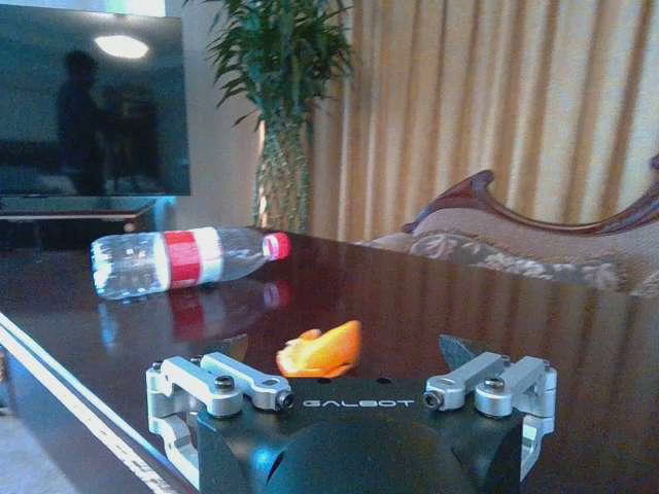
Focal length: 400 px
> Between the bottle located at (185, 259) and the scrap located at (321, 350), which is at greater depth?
the bottle
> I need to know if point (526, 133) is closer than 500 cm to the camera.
yes
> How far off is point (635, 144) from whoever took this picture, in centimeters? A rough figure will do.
about 172 cm
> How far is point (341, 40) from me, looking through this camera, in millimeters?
about 1939 mm
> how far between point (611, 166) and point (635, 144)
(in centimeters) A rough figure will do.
about 12 cm
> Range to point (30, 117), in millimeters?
about 2026 mm
